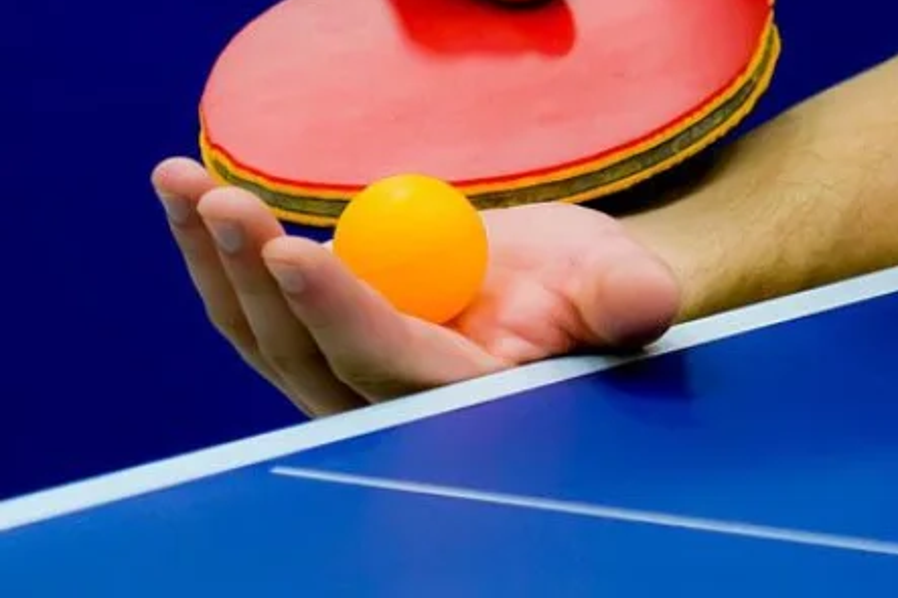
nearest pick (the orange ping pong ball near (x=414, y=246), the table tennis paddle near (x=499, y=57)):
orange ping pong ball
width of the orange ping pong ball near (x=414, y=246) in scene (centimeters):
3.7
